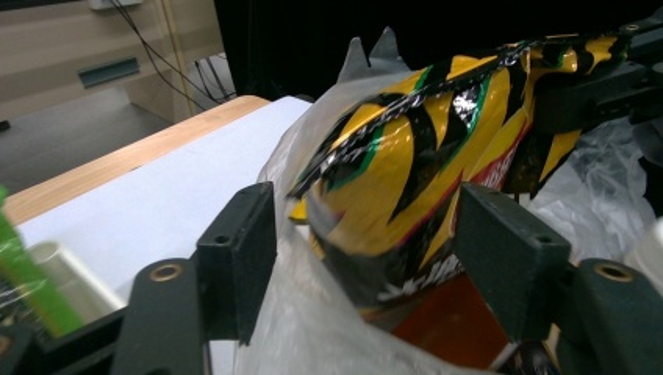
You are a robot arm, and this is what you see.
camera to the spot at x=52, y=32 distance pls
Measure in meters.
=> I'd say 1.079 meters.
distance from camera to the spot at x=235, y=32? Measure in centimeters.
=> Around 128.8 centimeters.
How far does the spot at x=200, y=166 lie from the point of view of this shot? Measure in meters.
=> About 0.407 meters.
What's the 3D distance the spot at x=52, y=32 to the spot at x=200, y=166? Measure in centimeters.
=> Around 110.5 centimeters.
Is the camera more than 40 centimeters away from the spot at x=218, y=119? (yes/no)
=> Yes
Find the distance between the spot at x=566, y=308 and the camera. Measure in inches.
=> Its depth is about 2.6 inches.
